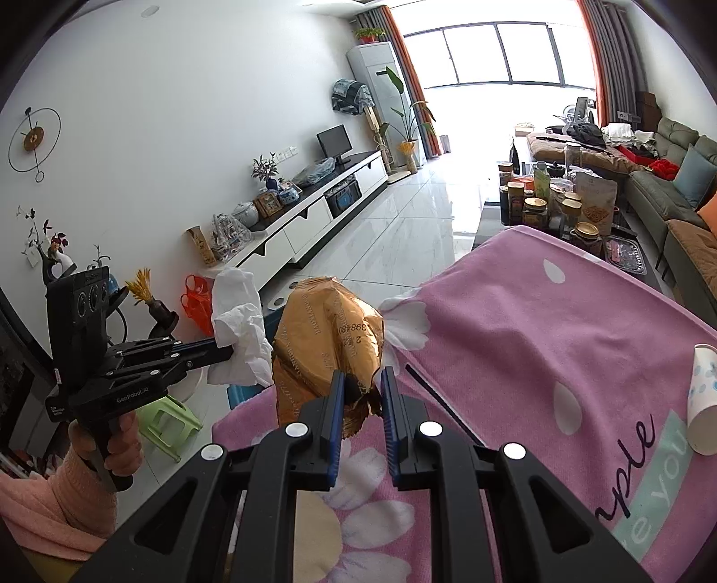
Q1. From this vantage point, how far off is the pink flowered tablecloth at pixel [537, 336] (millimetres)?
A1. roughly 185 mm

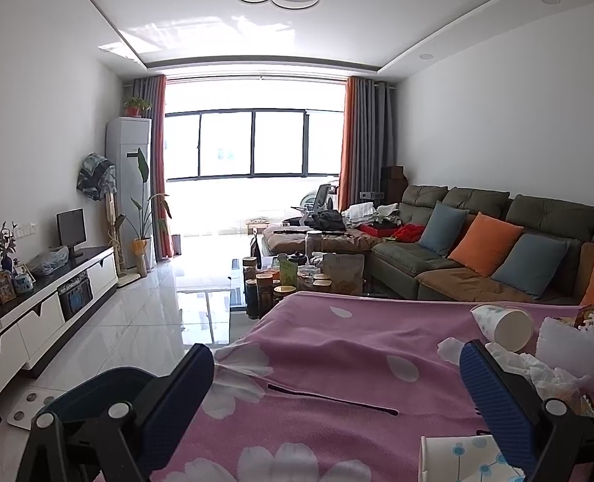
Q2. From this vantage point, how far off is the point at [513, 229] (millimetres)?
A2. roughly 1472 mm

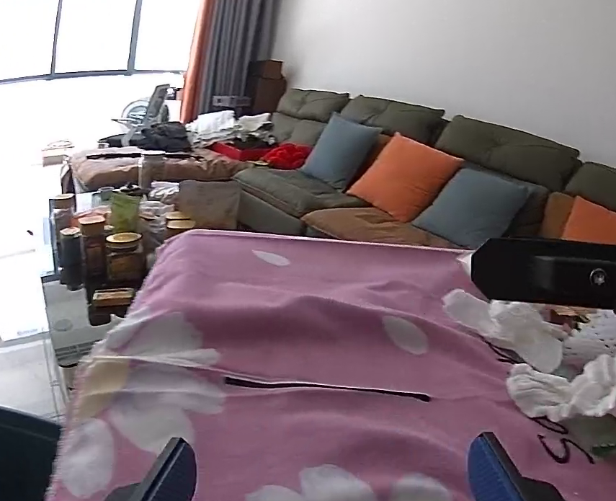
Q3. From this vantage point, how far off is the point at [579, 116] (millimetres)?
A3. roughly 1601 mm

